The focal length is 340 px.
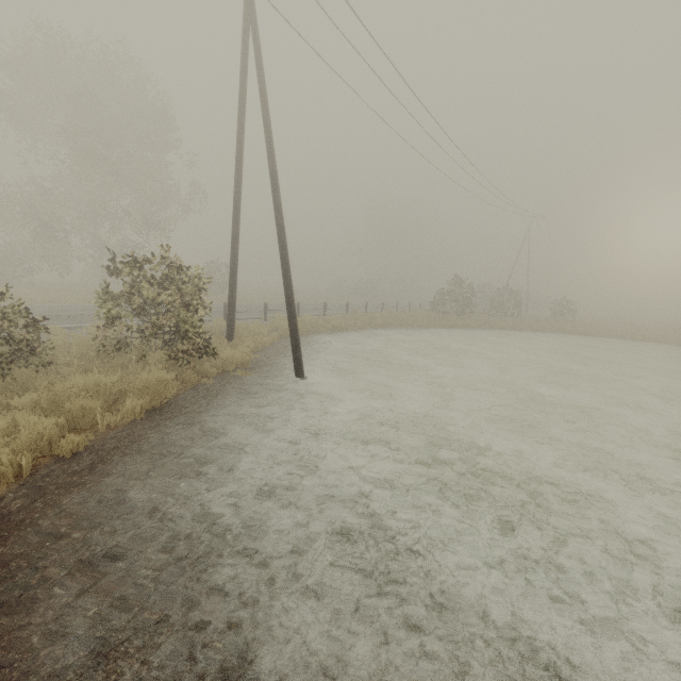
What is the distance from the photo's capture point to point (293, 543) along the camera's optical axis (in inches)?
148

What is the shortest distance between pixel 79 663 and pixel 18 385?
584cm

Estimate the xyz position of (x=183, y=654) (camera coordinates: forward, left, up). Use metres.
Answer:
(2.58, 1.19, -2.38)

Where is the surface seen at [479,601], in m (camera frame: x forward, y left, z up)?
(3.30, -1.34, -2.53)

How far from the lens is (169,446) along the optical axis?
215 inches

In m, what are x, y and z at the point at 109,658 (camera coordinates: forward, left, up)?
(2.51, 1.70, -2.34)

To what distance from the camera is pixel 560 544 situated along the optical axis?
420cm

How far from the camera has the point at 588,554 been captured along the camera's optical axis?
13.3ft

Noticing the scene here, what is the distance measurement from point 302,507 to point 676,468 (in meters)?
7.21

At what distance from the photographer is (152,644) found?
8.61 ft

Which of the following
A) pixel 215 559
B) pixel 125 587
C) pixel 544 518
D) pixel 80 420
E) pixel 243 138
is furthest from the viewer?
pixel 243 138

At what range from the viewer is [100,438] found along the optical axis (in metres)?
5.46

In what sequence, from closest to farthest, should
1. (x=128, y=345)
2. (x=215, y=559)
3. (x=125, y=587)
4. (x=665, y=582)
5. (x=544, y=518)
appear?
1. (x=125, y=587)
2. (x=215, y=559)
3. (x=665, y=582)
4. (x=544, y=518)
5. (x=128, y=345)

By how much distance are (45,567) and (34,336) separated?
6083 mm

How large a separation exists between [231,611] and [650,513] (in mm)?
5891

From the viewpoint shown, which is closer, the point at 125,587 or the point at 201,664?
the point at 201,664

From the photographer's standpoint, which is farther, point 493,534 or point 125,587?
point 493,534

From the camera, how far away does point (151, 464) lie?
16.2ft

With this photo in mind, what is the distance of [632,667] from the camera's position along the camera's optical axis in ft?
9.30

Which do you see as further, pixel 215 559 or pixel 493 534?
pixel 493 534

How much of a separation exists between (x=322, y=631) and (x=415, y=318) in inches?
892

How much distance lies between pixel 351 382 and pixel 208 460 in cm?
528
